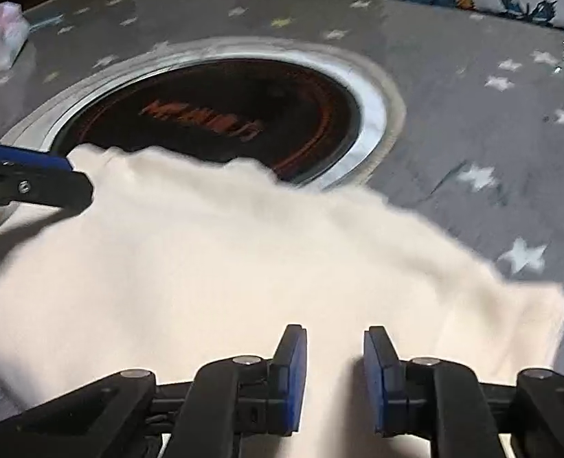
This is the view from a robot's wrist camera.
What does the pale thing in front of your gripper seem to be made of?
Soft fabric
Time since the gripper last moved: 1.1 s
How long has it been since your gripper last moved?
My gripper last moved 1.1 s ago.
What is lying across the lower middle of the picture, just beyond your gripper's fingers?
A cream-coloured cloth
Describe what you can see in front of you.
A piece of pale cloth is spread over a grey surface patterned with light stars, partly covering a round black disc with a silvery rim. The black fingers of a gripper reach in from the bottom edge, and another dark piece of equipment pokes in from the left.
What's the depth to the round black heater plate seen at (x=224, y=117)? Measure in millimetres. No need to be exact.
373 millimeters
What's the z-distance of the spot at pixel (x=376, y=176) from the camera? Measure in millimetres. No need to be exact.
294 millimeters
